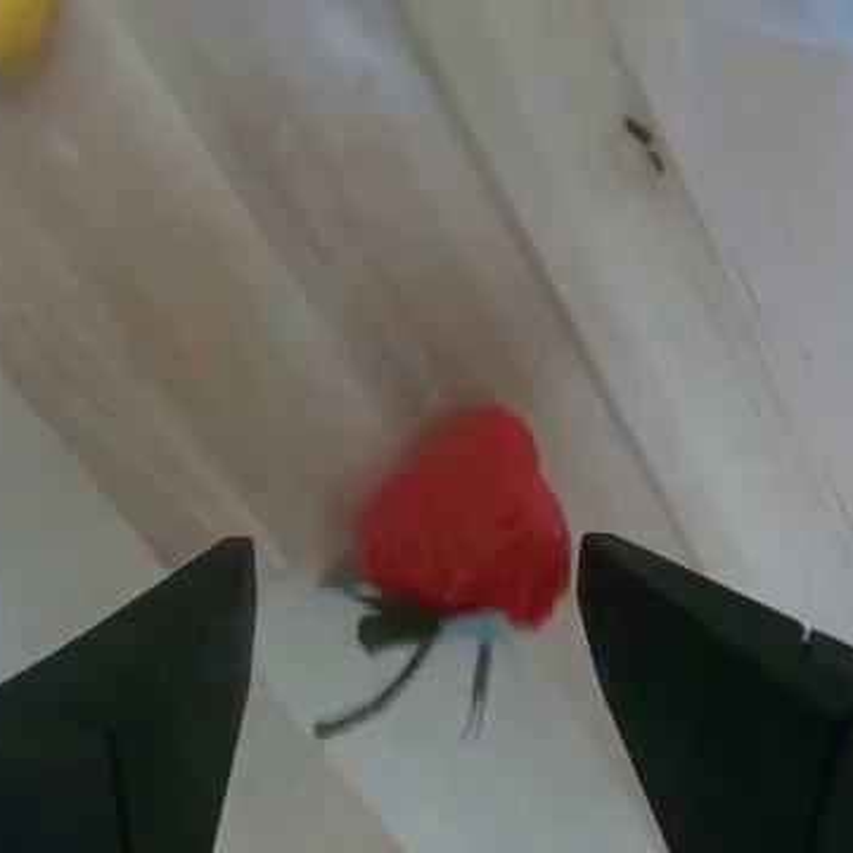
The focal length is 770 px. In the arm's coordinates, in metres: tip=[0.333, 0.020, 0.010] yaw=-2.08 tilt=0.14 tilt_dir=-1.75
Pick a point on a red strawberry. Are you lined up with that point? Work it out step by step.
Red strawberry: pixel (467, 522)
Where the gripper would land: (396, 511)
Offset right in the image ≈ 0.012 m
Offset up in the image ≈ 0.000 m
Image right, in the arm's axes = (cos(yaw), sin(yaw)) = (cos(-2.08), sin(-2.08)) = (-0.487, -0.873)
Image up, in the arm's axes = (-sin(yaw), cos(yaw)) = (0.873, -0.487)
Move = offset right × image right + offset up × image up = 0.012 × (-0.487, -0.873) + 0.000 × (0.873, -0.487) = (-0.006, -0.010) m
New position = tip + move = (0.333, 0.020) + (-0.006, -0.010) = (0.327, 0.010) m
Length of the move = √((-0.006)² + (-0.010)²) = 0.012 m
Lined up (within 0.02 m)? 0.012 < 0.02, so yes
